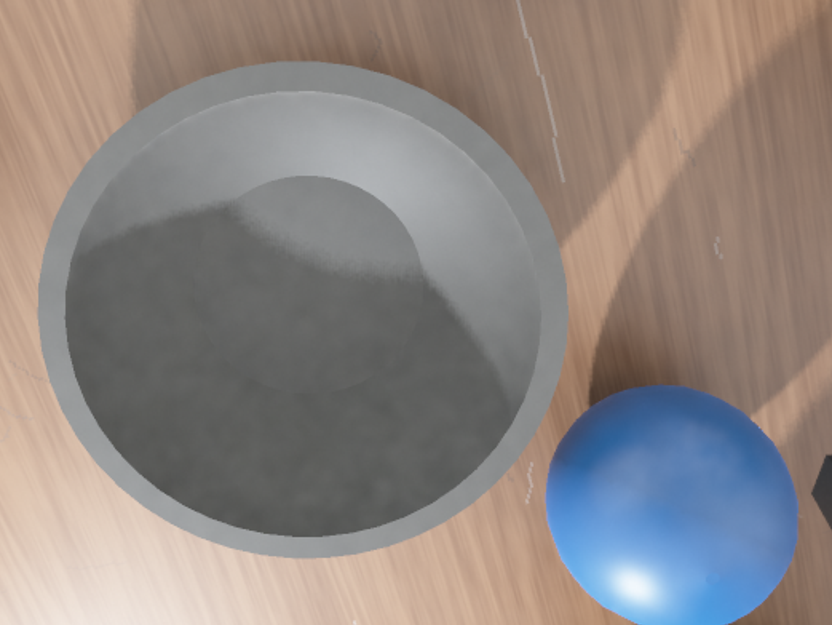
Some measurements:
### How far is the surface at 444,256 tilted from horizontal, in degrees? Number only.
37

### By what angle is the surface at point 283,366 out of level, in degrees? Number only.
0

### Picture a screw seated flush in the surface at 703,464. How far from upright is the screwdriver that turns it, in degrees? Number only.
50

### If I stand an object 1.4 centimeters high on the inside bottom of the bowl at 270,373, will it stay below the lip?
Yes.

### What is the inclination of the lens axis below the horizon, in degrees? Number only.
69

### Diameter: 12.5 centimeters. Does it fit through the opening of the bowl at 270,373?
No.

